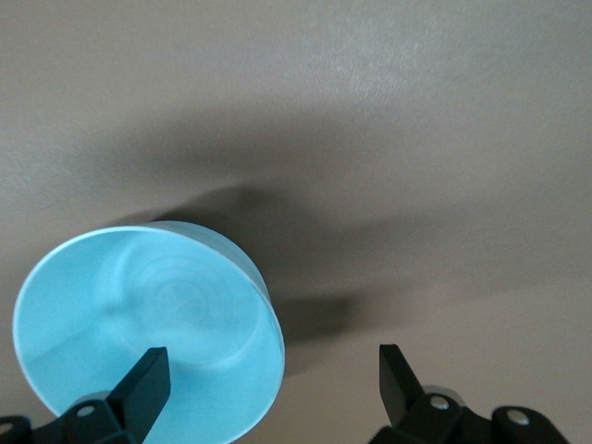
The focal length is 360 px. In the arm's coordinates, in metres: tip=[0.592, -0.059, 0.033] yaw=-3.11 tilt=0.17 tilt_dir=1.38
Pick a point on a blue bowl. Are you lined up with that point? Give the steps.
Blue bowl: at (140, 323)
Spot straight below the gripper: (277, 337)
Gap right in the picture ~ -0.082 m
Gap up in the picture ~ -0.008 m, after correcting for the viewing angle (in raw pixels, the point is above the landing spot)
Picture right, in the arm's axes = (cos(yaw), sin(yaw)) = (cos(-3.11), sin(-3.11)) = (-1.000, -0.032)
Picture up, in the arm's axes = (-sin(yaw), cos(yaw)) = (0.032, -1.000)
Move = gap right * picture right + gap up * picture up = -0.082 * (-1.000, -0.032) + (-0.008) * (0.032, -1.000) = (0.082, 0.011) m
New position = tip + move = (0.592, -0.059) + (0.082, 0.011) = (0.674, -0.048) m
Distance to move = sqrt(0.082**2 + 0.011**2) = 0.083 m
Lined up (within 0.02 m)? 0.083 >= 0.02, so no
